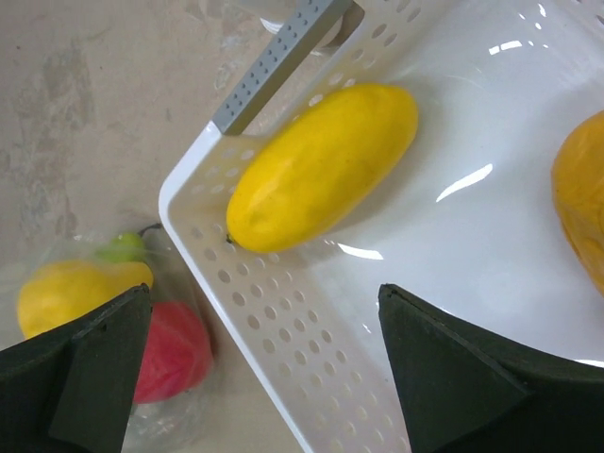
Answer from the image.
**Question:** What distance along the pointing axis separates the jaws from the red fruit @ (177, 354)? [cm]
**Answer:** 5.3 centimetres

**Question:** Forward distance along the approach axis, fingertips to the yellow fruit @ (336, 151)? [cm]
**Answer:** 7.6 centimetres

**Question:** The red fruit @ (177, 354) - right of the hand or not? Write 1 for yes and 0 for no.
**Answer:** 0

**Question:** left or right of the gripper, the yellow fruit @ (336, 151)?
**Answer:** Right

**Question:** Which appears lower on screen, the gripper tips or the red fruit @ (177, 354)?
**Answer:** The red fruit @ (177, 354)

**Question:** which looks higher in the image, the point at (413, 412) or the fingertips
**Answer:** The fingertips

